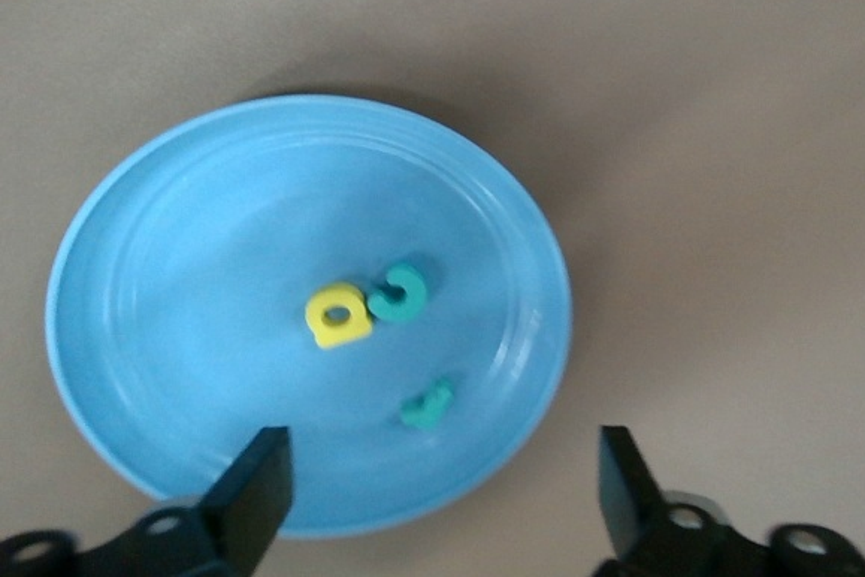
In your own frame, how far and which ways do you need to move to touch the blue plate seen at [194, 256]? No need to be exact.
4 in left, 2 in up and 3 in forward in the hand's frame.
